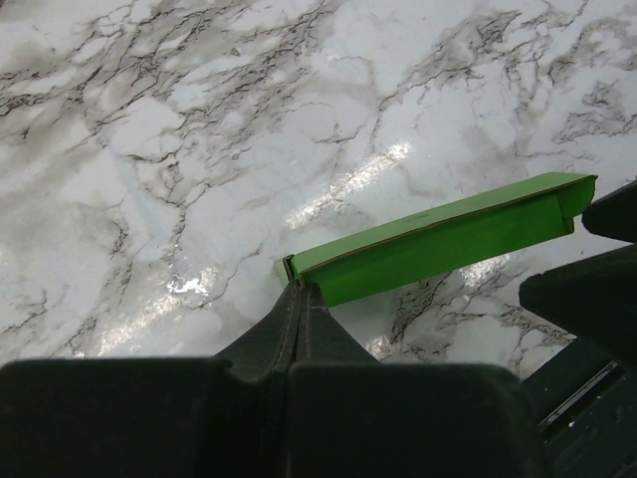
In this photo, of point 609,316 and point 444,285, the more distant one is point 444,285.
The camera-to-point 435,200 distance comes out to 0.251 meters.
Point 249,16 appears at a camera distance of 0.253 meters.
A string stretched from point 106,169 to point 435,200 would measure 0.202 meters.
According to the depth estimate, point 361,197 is 0.245 meters from the camera.
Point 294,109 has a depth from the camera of 0.247 meters.
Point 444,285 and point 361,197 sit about 0.075 meters from each other.
